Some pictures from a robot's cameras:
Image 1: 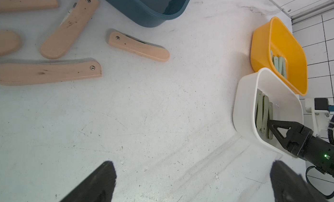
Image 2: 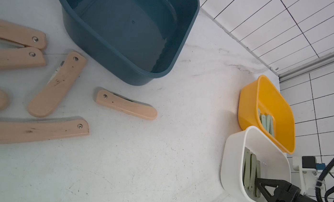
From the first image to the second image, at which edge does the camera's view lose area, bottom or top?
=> bottom
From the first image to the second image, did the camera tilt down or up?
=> up
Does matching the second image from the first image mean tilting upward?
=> yes
